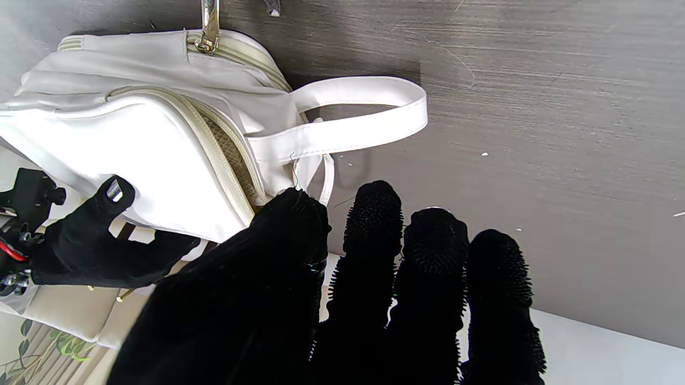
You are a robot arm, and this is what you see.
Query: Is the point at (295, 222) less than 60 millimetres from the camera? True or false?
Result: false
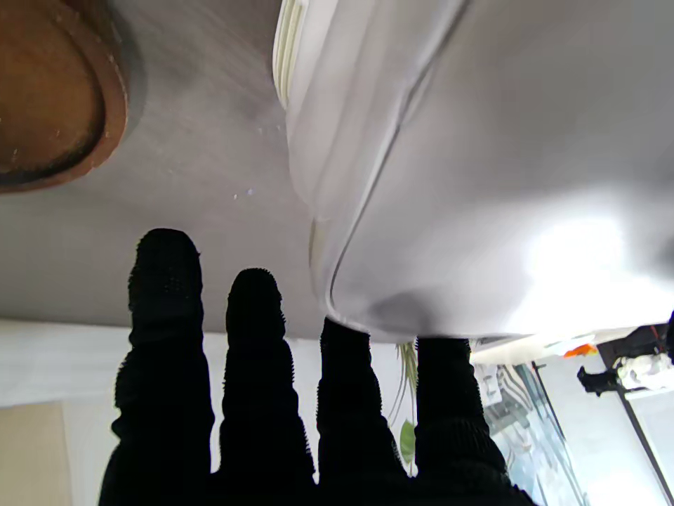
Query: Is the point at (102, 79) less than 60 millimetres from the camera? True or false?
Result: false
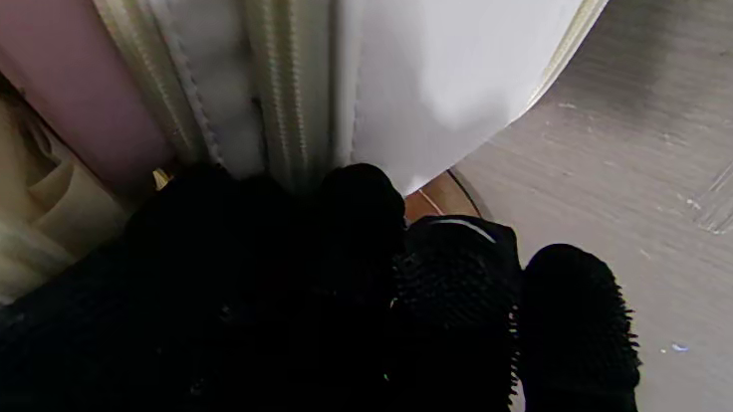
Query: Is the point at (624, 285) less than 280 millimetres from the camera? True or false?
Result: true
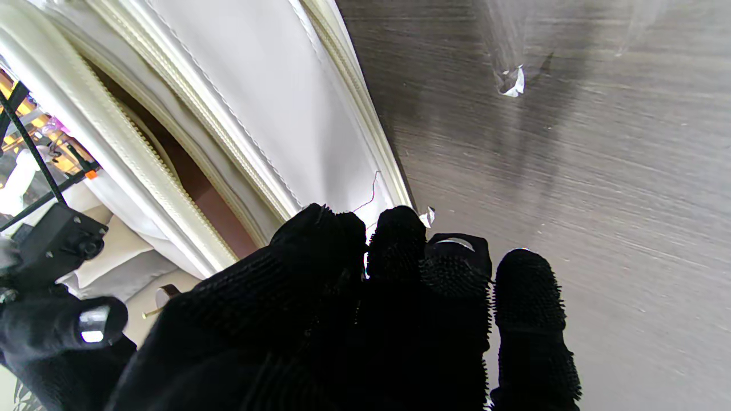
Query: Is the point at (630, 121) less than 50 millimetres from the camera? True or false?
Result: false
